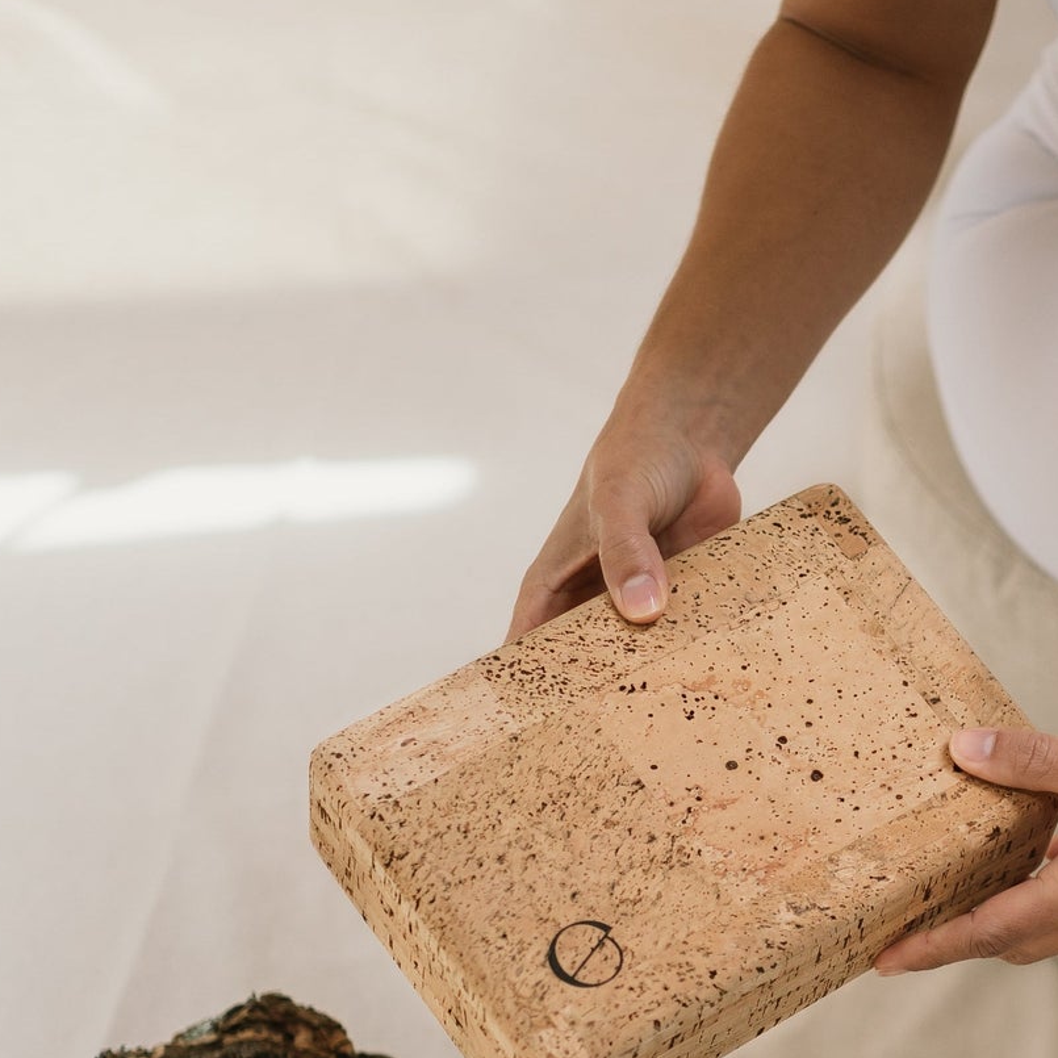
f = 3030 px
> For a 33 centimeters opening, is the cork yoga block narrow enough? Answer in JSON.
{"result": true}
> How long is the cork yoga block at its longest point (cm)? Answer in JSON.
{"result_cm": 21.0}
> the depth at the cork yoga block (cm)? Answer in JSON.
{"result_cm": 96.8}
